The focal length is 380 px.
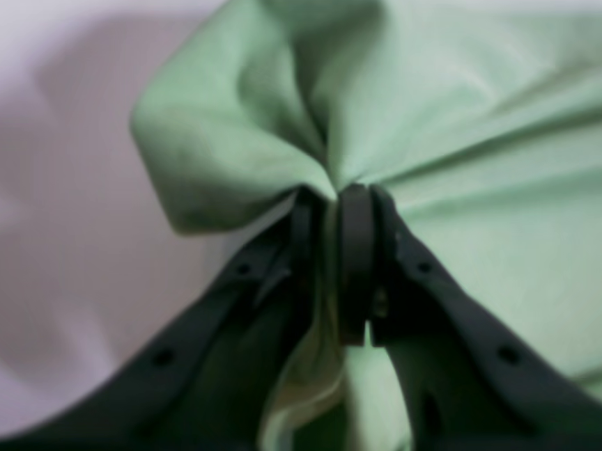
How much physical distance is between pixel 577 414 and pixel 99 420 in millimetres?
65

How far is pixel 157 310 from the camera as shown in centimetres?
15.2

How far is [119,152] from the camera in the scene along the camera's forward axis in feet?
0.490

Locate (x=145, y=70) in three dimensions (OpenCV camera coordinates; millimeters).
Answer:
(-57, -58, 148)

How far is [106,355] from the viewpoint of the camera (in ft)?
0.494

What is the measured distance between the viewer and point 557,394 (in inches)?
2.01

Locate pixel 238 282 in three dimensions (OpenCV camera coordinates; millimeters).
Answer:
(-13, 12, 83)

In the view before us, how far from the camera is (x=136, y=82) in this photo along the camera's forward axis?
0.148m

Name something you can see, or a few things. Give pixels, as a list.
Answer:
- T-shirt (513, 186)

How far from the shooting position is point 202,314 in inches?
2.88

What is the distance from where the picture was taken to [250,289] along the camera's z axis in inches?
3.22

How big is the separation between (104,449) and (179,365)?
0.065 feet

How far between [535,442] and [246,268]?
0.065 m

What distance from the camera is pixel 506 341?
2.43 inches
